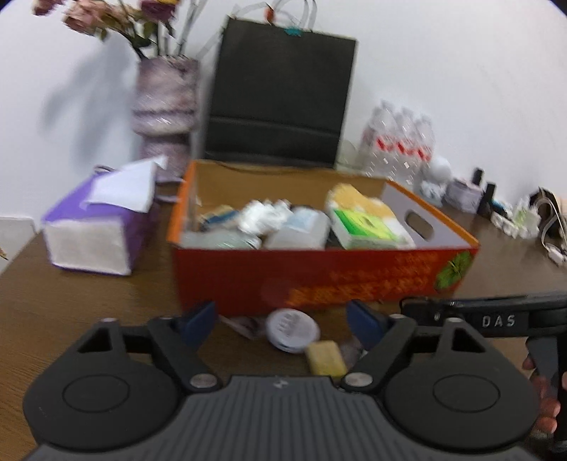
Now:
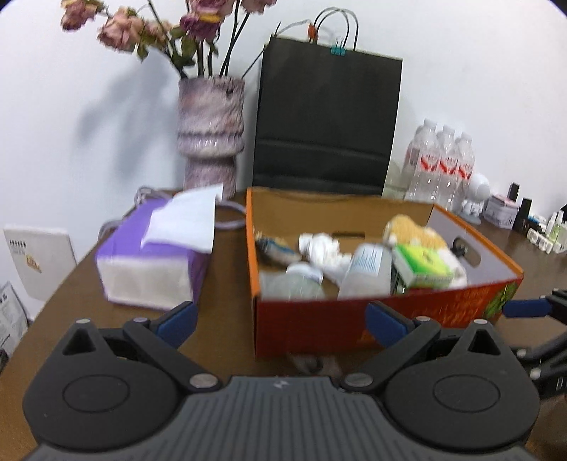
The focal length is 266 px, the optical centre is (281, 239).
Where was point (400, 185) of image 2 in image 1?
[355, 164]
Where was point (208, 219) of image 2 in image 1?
[147, 184]
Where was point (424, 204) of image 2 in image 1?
[374, 179]
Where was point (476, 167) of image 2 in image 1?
[437, 150]
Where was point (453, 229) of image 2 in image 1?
[405, 203]
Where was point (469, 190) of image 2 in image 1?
[428, 172]
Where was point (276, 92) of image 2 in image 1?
[229, 70]
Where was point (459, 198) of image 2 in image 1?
[419, 180]
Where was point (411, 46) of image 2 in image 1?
[372, 30]
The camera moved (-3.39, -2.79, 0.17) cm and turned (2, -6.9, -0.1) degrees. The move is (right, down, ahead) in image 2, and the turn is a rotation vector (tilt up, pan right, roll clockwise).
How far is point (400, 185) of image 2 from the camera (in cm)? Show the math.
In image 1: (355, 164)
Lens distortion: too large to triangulate
Depth ≈ 56.4 cm
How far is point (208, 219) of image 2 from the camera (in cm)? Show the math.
In image 1: (147, 184)
Lens distortion: too large to triangulate
Depth ≈ 25.9 cm
